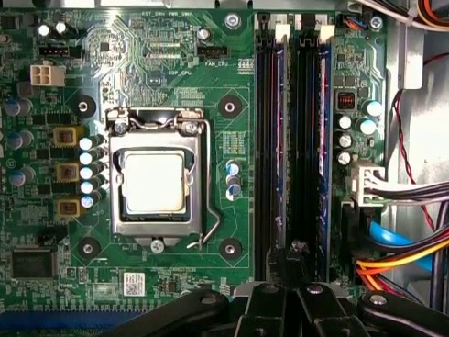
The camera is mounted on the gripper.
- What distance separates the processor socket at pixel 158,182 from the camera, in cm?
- Roughly 18.4 cm.
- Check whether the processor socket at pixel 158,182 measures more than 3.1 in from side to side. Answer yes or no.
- No
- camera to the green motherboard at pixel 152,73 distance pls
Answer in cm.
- About 18.6 cm.
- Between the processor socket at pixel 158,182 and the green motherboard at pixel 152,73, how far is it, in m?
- Straight line: 0.056 m.
